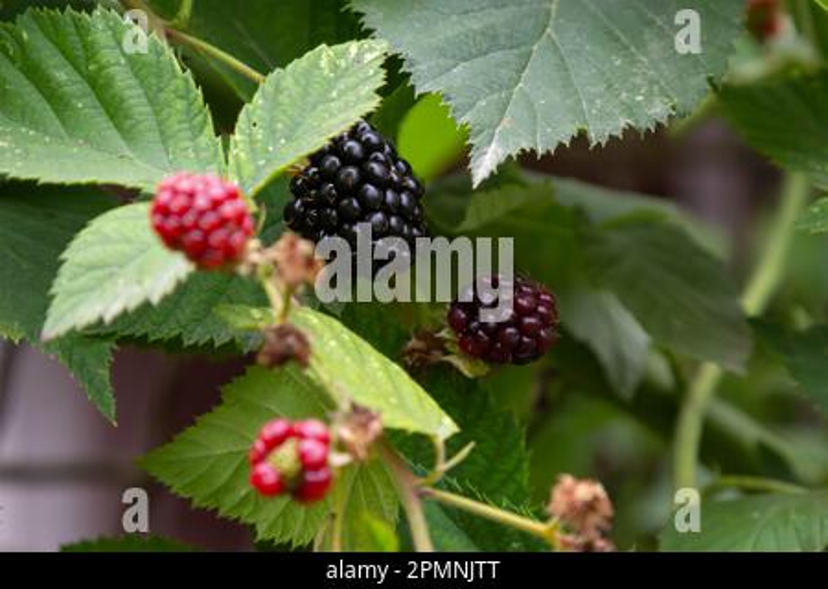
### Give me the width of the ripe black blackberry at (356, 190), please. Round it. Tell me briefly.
roughly 2 centimeters

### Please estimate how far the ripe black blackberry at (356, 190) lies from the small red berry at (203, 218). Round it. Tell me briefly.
5 centimeters

